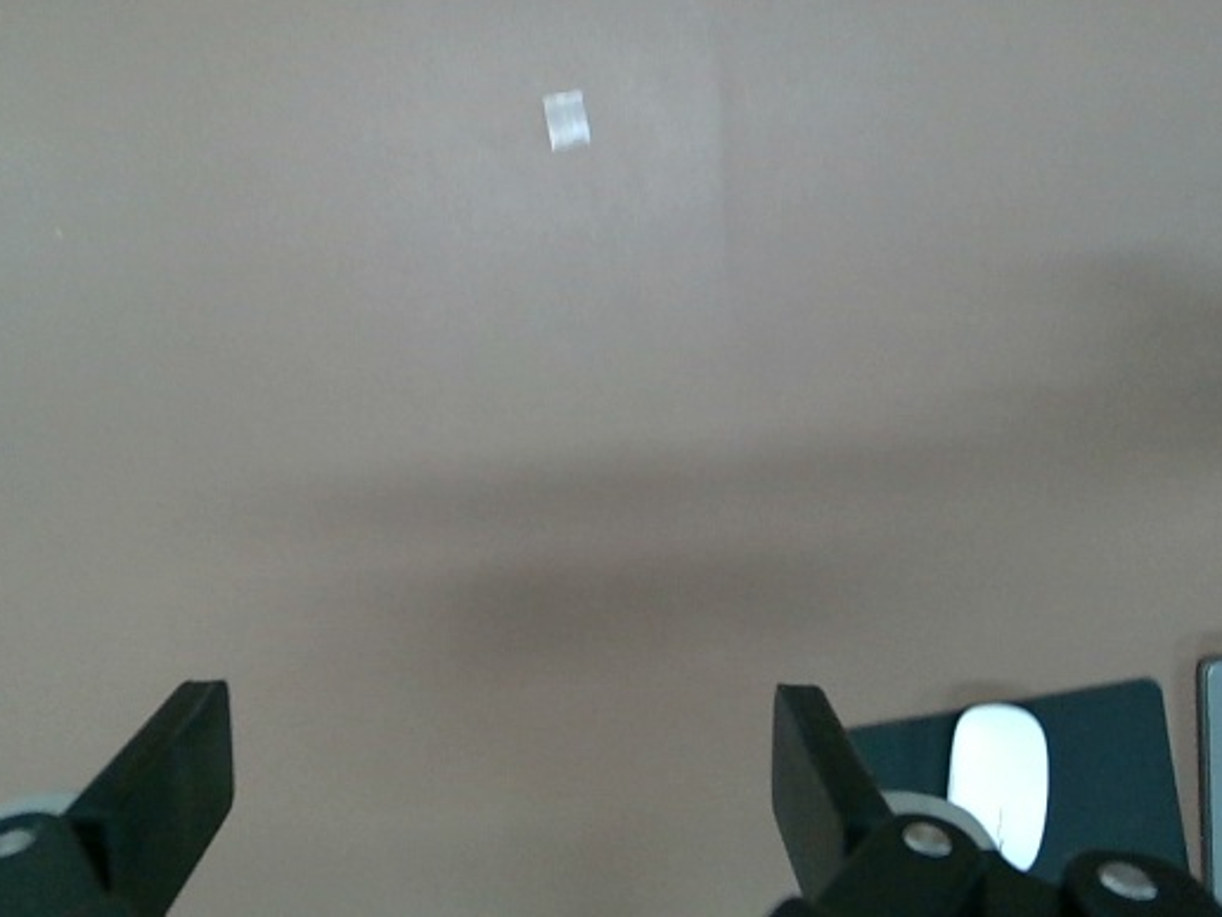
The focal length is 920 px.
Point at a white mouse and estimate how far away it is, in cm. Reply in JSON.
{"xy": [998, 757], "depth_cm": 56.2}
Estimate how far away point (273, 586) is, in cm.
59.3
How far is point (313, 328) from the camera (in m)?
0.576
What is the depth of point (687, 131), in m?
0.554
